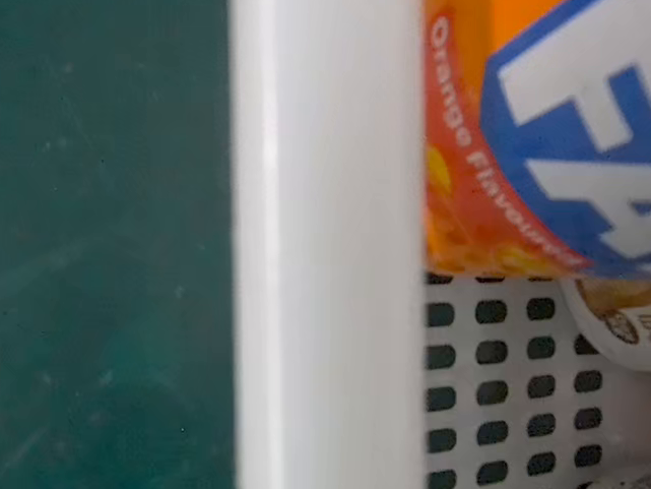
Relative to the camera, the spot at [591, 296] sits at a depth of seventeen centimetres.
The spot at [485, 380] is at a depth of seventeen centimetres.
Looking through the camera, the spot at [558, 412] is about eighteen centimetres away.
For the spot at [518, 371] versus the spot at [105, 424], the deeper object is the spot at [518, 371].
